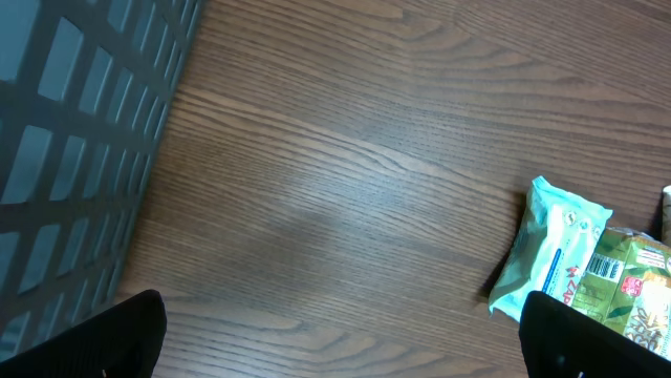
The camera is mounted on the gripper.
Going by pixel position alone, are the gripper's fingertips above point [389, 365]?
yes
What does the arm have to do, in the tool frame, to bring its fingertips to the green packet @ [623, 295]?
right by 24.8 cm; down by 13.8 cm; forward by 15.2 cm
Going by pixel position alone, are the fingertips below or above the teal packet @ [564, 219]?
below
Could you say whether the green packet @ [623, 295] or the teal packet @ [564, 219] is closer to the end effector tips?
teal packet
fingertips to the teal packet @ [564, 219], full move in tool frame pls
right by 19.0 cm; down by 7.4 cm; forward by 17.2 cm
